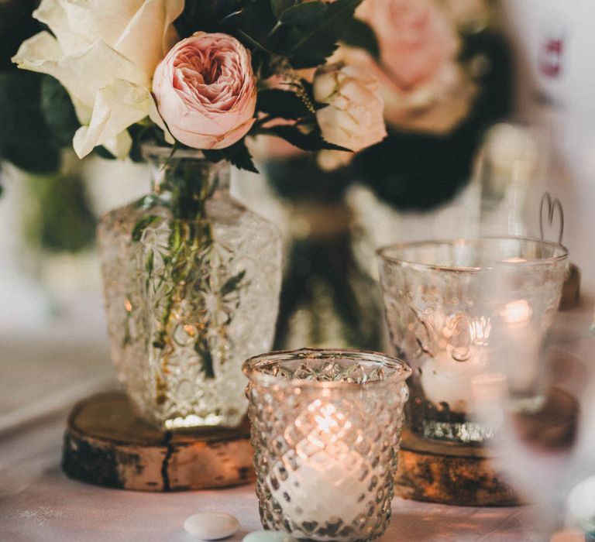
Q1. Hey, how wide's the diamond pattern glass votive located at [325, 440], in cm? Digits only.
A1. 5.9

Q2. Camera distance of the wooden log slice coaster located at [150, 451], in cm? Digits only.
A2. 55.6

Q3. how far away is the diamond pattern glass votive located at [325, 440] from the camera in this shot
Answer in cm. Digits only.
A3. 49.2

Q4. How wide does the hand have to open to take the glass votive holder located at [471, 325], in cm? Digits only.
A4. 9.4

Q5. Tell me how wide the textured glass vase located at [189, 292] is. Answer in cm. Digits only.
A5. 8.0

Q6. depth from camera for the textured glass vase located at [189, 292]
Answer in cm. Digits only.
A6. 55.9

